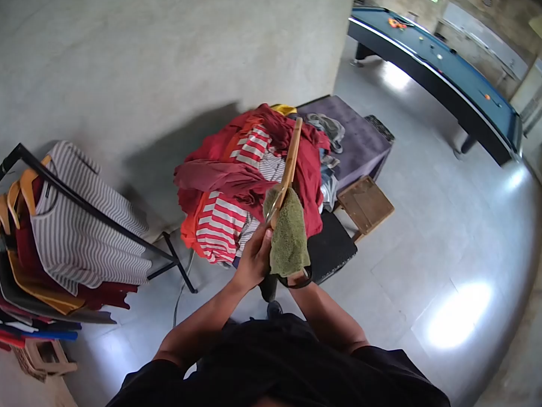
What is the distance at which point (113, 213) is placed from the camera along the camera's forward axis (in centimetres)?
79.2

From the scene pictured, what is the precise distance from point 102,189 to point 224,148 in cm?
52.2

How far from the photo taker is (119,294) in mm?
811

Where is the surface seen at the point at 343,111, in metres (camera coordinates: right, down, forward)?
(0.439, -0.544, 1.252)

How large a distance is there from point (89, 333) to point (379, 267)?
2.172 meters

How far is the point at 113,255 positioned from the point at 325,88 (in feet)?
4.648

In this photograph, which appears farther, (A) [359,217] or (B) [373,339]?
(B) [373,339]

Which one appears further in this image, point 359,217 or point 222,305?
point 359,217

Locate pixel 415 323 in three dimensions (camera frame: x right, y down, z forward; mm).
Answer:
(1080, 898, 1287)

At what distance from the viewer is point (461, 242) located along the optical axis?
1.535 meters

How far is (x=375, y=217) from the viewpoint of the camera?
3.701 ft

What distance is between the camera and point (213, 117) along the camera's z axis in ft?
3.229

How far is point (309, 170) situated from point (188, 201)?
46.0cm

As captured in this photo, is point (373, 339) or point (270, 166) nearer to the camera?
point (270, 166)

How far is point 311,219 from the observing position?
903 mm

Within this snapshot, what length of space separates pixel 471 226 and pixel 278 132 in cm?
223.1

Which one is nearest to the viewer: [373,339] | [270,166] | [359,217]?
[270,166]

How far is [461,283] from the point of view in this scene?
4.432 feet

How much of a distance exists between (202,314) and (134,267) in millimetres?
668

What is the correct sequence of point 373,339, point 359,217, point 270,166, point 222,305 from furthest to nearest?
point 373,339, point 359,217, point 270,166, point 222,305

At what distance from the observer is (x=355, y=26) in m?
1.911

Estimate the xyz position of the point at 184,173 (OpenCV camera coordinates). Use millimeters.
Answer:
(-286, -100, 718)

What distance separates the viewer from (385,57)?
205.3cm
